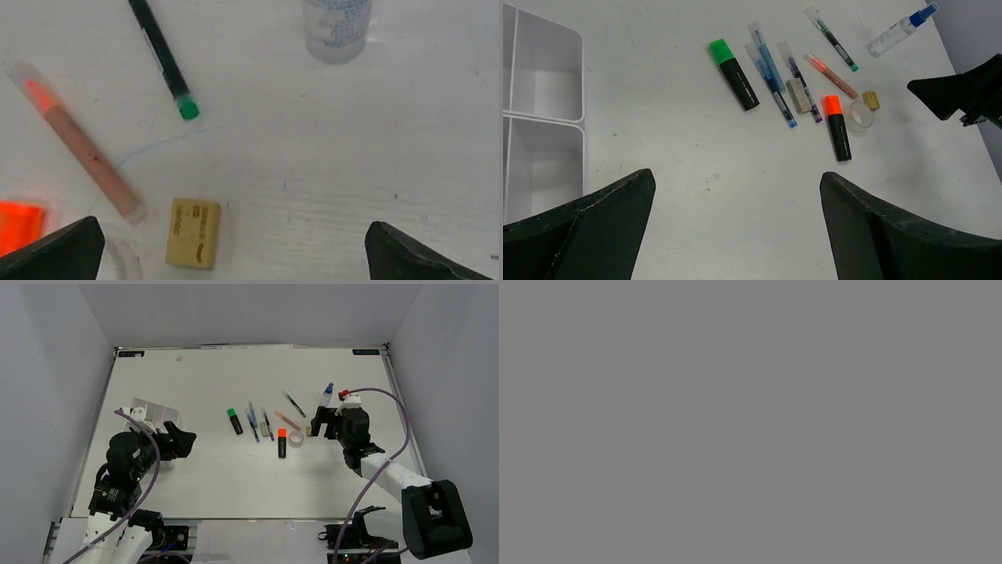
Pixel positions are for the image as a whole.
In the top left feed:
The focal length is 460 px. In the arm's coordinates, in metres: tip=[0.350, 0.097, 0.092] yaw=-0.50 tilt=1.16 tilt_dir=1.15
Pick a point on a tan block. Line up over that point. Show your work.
Tan block: at (193, 233)
Going straight down, the gripper lands at: (265, 256)
Error right in the picture ≈ -0.032 m
Error up in the picture ≈ 0.010 m
Picture right, in the arm's axes = (cos(yaw), sin(yaw)) = (cos(-0.50), sin(-0.50)) = (0.878, -0.479)
Picture up, in the arm's axes = (-sin(yaw), cos(yaw)) = (0.479, 0.878)
Move = error right × picture right + error up × picture up = -0.032 × (0.878, -0.479) + 0.010 × (0.479, 0.878) = (-0.023, 0.024) m
New position = tip + move = (0.350, 0.097) + (-0.023, 0.024) = (0.327, 0.121) m
Length of the move = √((-0.023)² + 0.024²) = 0.033 m
Lined up to begin with (within 0.02 m)? 0.033 ≥ 0.02, so no
